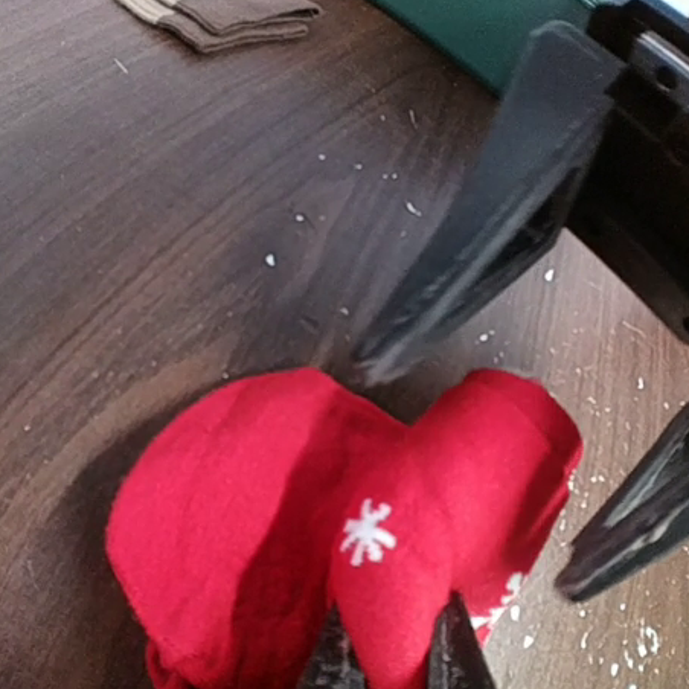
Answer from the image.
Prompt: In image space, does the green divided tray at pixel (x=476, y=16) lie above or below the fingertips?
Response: Above.

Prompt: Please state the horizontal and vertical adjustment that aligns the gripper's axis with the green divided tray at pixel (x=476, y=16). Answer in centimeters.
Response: 4.5 cm right, then 15.8 cm up.

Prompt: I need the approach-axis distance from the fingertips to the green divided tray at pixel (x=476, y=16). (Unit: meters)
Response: About 0.249 m.

